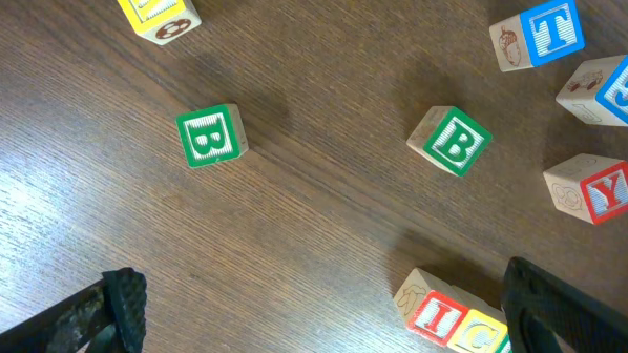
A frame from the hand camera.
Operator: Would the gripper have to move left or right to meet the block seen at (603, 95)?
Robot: right
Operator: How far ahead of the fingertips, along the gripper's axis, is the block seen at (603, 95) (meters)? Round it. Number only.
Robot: 0.12
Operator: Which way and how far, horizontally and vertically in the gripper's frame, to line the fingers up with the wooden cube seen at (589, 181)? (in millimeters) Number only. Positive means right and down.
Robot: [164, 24]
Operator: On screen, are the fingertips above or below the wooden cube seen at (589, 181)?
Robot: below
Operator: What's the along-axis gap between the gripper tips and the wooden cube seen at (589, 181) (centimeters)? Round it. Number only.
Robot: 10
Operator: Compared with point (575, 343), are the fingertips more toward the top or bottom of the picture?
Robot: top
